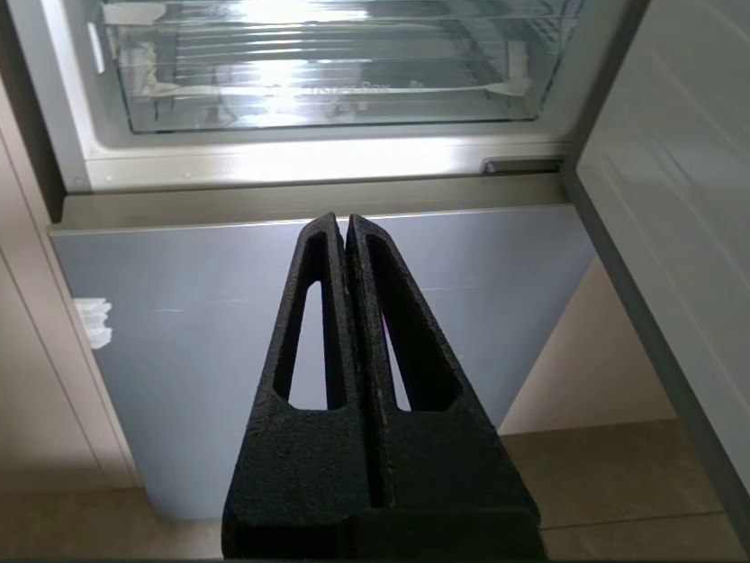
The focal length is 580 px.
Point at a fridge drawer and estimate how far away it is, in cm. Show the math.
Position in the image: (241, 55)
Edge pixels: (112, 58), (560, 55)
Apparent size = √((560 - 112)² + (58 - 55)²) = 448 px
Actual size ≈ 44.4 cm
Depth = focal length × actual size / apparent size = 580 × 44.4 / 448 = 57.5 cm
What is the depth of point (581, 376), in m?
1.06
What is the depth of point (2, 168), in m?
0.62
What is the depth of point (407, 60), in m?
0.59
